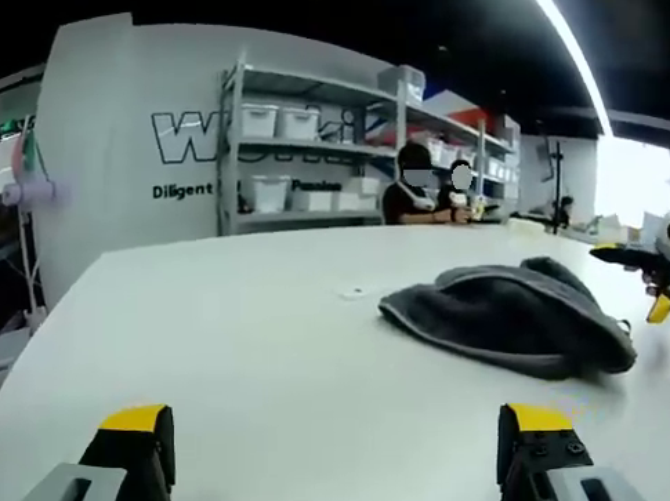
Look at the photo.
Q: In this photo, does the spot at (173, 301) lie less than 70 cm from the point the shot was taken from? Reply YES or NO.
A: YES
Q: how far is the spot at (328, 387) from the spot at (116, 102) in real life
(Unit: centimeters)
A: 267.5
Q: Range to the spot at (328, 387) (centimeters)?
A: 21.1
